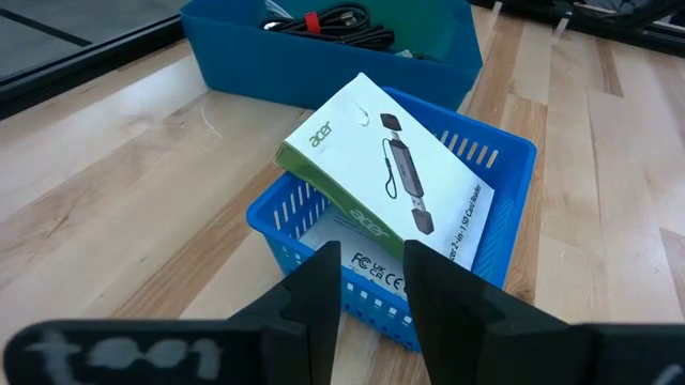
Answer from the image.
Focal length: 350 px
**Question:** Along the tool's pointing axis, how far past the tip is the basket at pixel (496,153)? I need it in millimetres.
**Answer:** About 130 millimetres.

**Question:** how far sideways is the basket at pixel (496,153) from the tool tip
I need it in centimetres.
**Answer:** 9.0 centimetres to the right.

